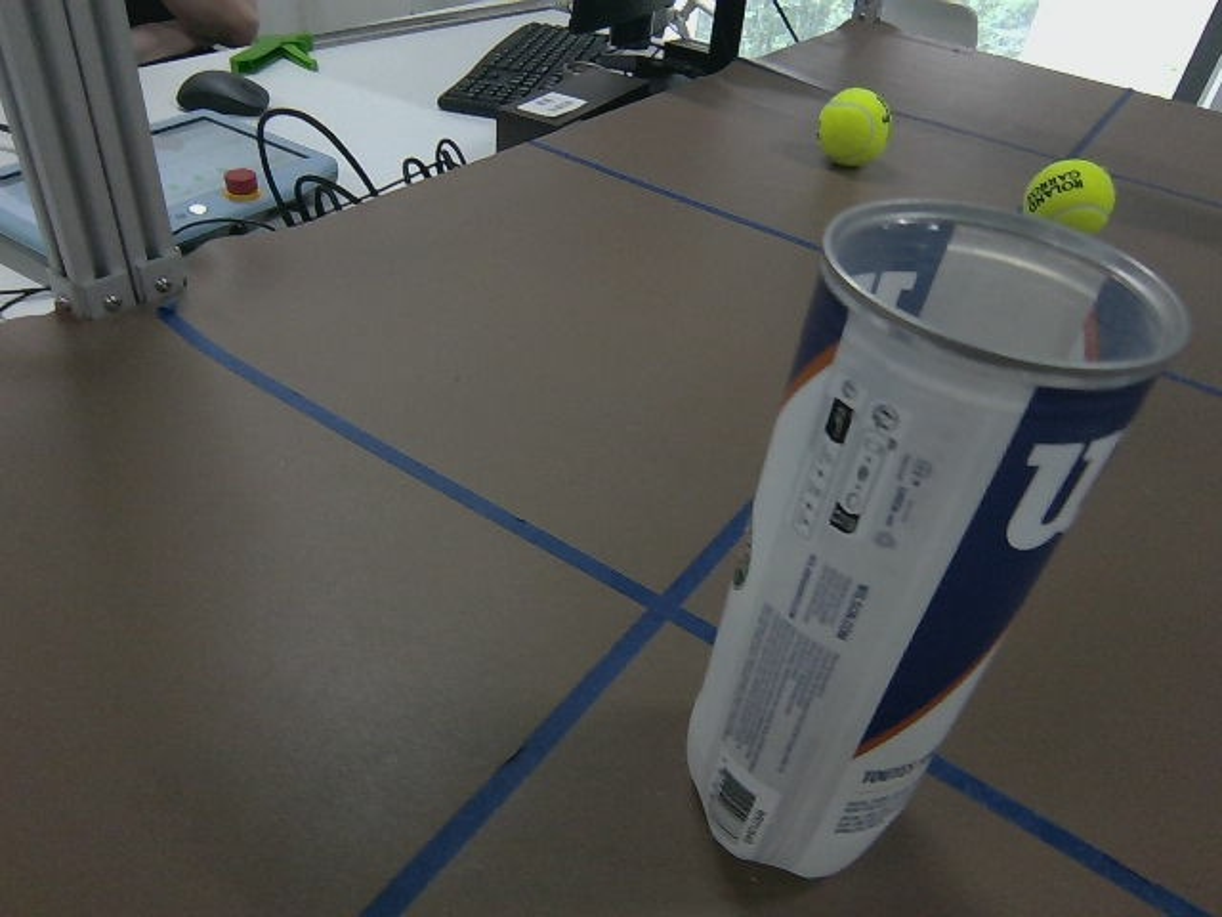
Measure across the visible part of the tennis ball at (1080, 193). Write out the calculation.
Physical size ≈ 6.7 cm
Edges: (1031, 178), (1114, 205)
Size in pixels = √((1114 − 1031)² + (205 − 178)²) = 87 px
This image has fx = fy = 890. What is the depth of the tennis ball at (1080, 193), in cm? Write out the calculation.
Depth = focal length × physical size ÷ size in pixels = 890 × 6.7 ÷ 87 = 68.5 cm
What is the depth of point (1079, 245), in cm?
20.7
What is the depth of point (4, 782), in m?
0.297
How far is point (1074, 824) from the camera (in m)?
0.325
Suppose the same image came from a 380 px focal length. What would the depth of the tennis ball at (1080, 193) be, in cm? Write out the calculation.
Depth = focal length × physical size ÷ size in pixels = 380 × 6.7 ÷ 87 = 29.3 cm
